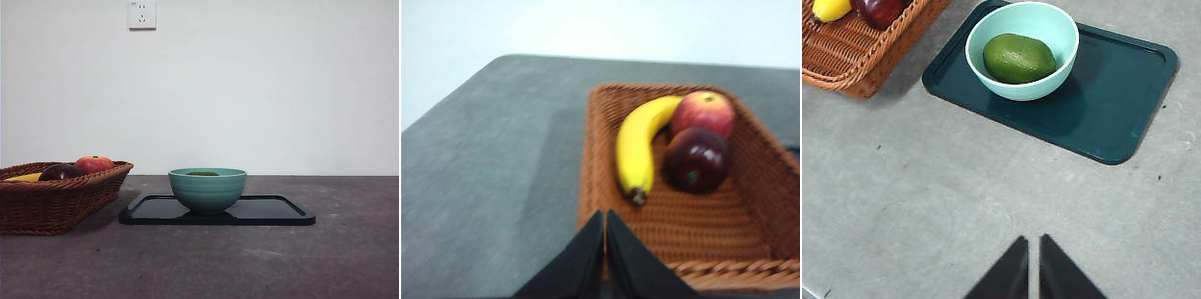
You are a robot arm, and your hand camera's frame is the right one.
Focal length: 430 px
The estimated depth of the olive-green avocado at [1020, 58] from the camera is 17.8 inches.
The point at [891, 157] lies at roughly 18.8 inches from the camera.
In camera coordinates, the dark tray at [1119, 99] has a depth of 17.9 inches.
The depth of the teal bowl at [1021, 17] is 19.1 inches.
